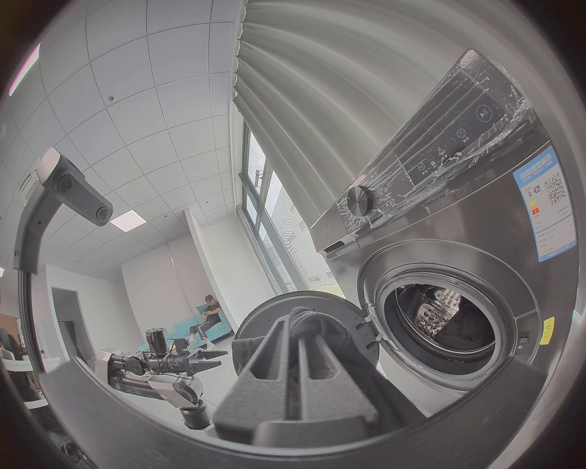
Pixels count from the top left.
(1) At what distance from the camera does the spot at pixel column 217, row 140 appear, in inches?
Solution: Its depth is about 82.7 inches.
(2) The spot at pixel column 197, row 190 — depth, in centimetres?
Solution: Maybe 280.3 centimetres.
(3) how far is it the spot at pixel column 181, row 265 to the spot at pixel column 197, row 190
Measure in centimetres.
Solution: 205.2 centimetres or so.
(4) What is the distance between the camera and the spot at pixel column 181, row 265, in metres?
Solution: About 3.517 metres.
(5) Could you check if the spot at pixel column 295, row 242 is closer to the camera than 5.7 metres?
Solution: yes
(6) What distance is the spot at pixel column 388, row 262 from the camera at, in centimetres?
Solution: About 29.8 centimetres from the camera.
